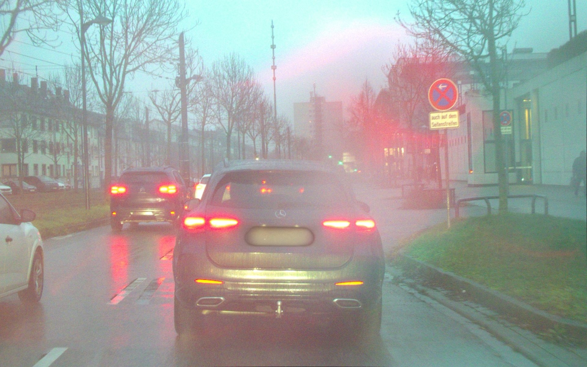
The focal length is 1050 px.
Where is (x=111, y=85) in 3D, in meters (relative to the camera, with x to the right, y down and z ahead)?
(-6.28, -3.27, 36.55)

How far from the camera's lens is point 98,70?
118ft

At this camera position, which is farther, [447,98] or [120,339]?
[447,98]

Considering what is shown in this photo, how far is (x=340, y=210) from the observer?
8.40 m

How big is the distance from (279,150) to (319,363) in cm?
171

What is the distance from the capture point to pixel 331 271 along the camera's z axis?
837 centimetres

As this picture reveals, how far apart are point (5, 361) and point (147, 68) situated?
96.2ft

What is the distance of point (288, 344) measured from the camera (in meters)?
8.31

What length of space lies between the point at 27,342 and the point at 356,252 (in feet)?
10.5

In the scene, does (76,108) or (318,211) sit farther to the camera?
(76,108)

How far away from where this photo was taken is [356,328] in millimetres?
8361

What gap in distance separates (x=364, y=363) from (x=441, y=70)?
469 inches

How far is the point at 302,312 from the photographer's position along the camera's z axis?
8384 mm

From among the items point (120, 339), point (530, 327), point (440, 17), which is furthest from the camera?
point (440, 17)

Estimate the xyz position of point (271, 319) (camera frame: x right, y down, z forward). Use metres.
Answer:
(-0.16, 1.11, 8.34)

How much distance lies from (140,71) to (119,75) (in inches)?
40.3

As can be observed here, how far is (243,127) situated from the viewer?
8.42 m

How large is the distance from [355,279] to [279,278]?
0.61 metres

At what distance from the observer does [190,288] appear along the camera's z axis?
830cm

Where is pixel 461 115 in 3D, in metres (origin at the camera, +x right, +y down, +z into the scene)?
(3.14, -1.18, 19.42)

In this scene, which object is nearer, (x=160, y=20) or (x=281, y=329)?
(x=281, y=329)

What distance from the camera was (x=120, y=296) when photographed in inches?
327

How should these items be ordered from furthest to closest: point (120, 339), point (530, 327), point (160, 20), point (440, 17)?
point (160, 20)
point (440, 17)
point (530, 327)
point (120, 339)
